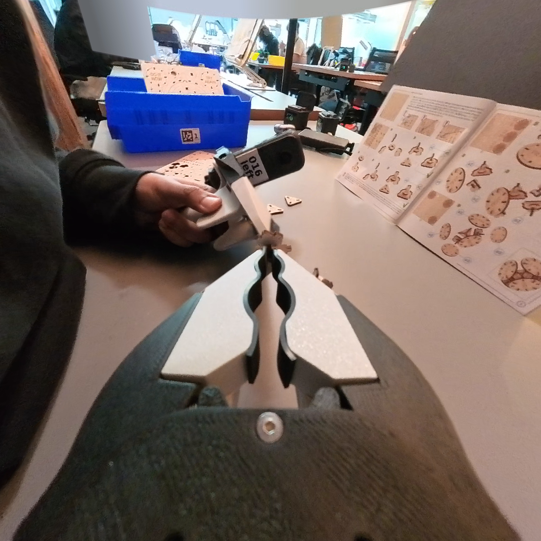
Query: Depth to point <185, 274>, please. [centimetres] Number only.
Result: 24.6
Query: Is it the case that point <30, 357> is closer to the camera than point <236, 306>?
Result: No.
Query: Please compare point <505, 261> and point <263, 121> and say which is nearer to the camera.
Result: point <505, 261>
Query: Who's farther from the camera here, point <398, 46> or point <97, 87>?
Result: point <398, 46>
